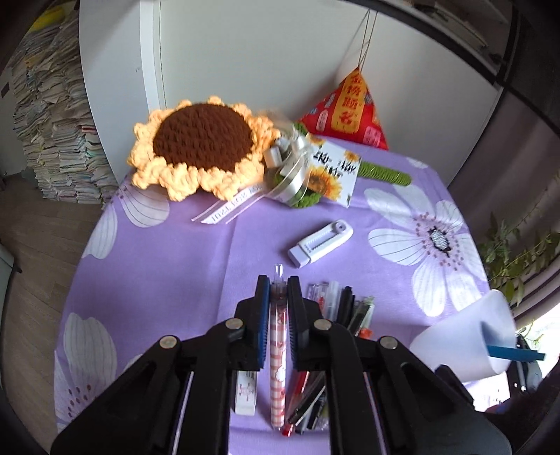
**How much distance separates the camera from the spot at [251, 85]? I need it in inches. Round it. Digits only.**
18

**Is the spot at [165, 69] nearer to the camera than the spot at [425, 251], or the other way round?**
spot at [425, 251]

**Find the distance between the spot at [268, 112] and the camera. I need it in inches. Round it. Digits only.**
10

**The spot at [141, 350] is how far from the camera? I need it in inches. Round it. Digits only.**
5

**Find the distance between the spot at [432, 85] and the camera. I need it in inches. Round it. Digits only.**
15

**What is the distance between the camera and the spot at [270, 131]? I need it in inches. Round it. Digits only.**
10

